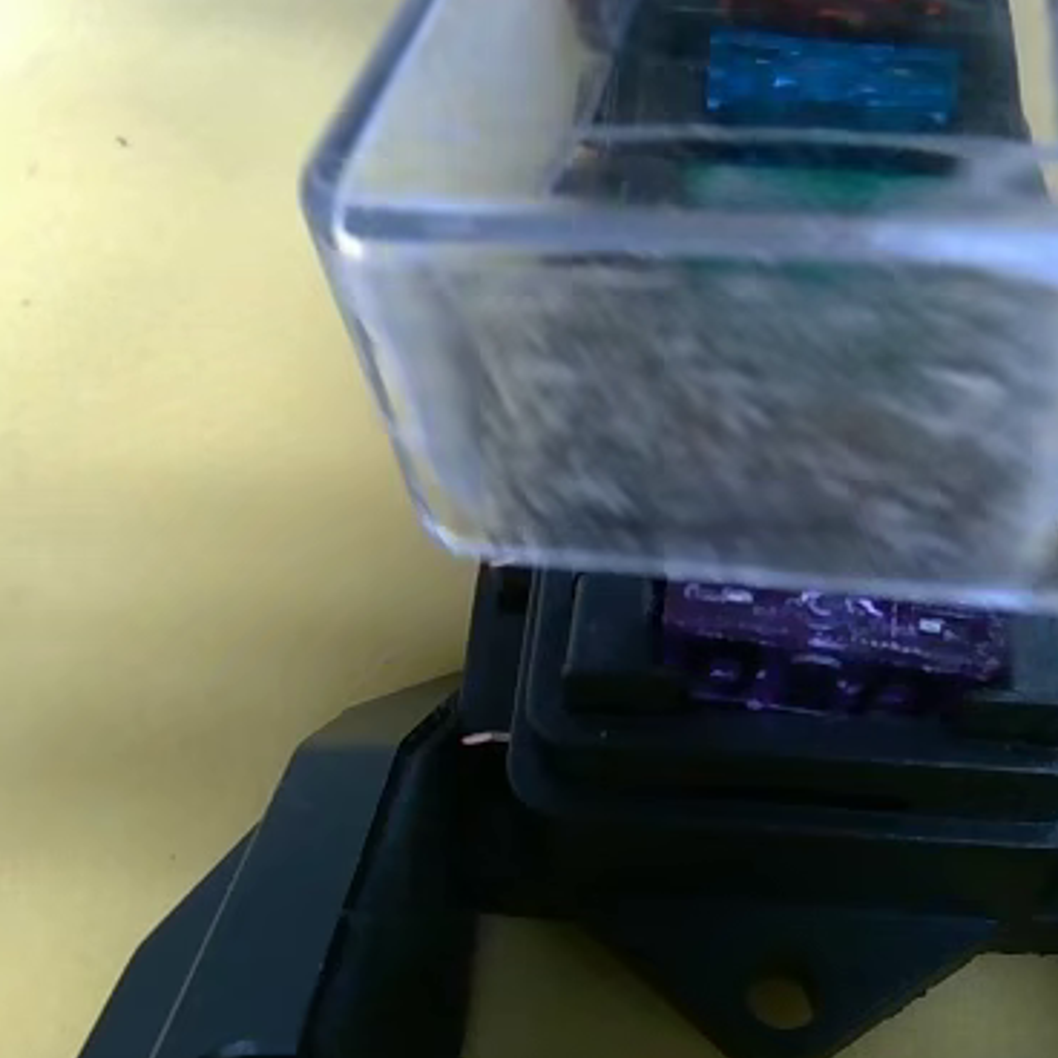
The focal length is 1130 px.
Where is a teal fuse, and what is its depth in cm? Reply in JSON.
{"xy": [769, 79], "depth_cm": 8.0}
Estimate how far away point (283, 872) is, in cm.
6.3
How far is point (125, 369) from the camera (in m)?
0.123
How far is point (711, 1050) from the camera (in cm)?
8.6
